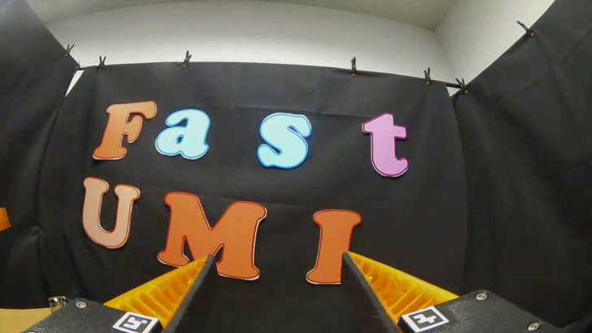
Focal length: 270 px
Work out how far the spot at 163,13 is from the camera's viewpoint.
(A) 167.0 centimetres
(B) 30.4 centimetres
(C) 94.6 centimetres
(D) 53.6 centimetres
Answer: A
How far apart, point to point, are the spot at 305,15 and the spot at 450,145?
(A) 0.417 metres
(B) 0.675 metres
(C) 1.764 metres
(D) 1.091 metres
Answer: C
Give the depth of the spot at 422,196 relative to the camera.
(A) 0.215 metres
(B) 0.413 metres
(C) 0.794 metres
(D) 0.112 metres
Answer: C
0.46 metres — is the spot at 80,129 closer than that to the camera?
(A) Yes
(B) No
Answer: B
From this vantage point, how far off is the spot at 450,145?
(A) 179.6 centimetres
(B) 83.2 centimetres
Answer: B
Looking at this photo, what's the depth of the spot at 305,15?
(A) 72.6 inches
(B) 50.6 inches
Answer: A
